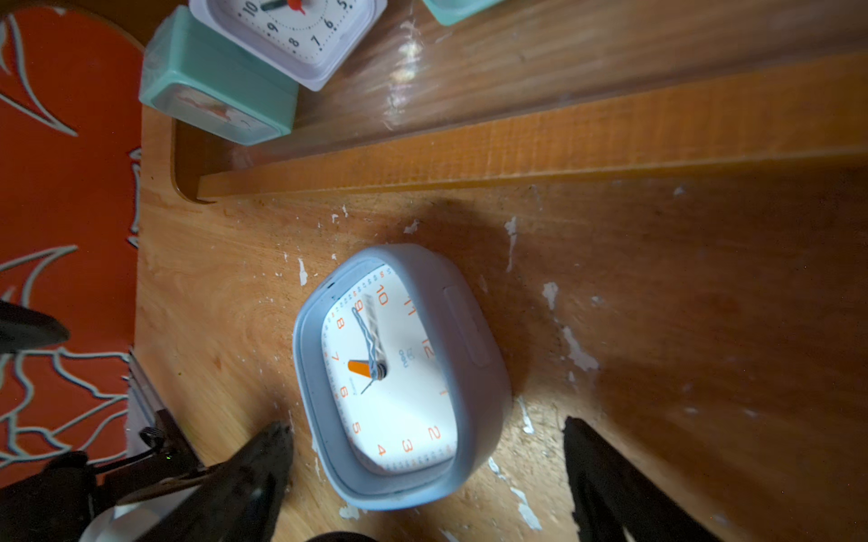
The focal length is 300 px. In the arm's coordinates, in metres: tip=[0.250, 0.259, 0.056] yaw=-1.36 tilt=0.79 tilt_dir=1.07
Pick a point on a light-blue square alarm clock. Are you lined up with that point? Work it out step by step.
Light-blue square alarm clock: pixel (206, 81)
Where the gripper would land, going straight down: (460, 413)
Offset right in the image ≈ -0.114 m
Offset up in the image ≈ 0.132 m
Image right, in the arm's axes = (cos(yaw), sin(yaw)) = (cos(-1.36), sin(-1.36)) = (0.209, -0.978)
Image up, in the arm's axes = (-sin(yaw), cos(yaw)) = (0.978, 0.209)
Move = offset right × image right + offset up × image up = -0.114 × (0.209, -0.978) + 0.132 × (0.978, 0.209) = (0.105, 0.139) m
Goal = tip + move = (0.250, 0.259) + (0.105, 0.139) = (0.355, 0.398) m
Distance to move = √(0.105² + 0.139²) = 0.174 m
Lined up (within 0.02 m)? 0.174 ≥ 0.02, so no
